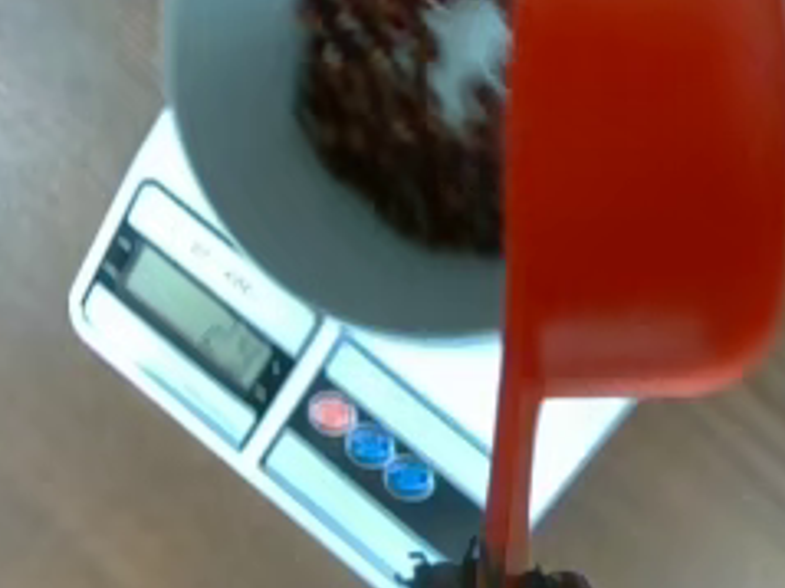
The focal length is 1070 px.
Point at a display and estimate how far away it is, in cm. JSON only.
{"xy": [162, 287], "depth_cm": 31.7}
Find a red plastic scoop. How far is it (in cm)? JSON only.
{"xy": [632, 238], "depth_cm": 8.5}
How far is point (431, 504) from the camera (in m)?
0.304
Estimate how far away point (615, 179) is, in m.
0.085
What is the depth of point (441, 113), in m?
0.256
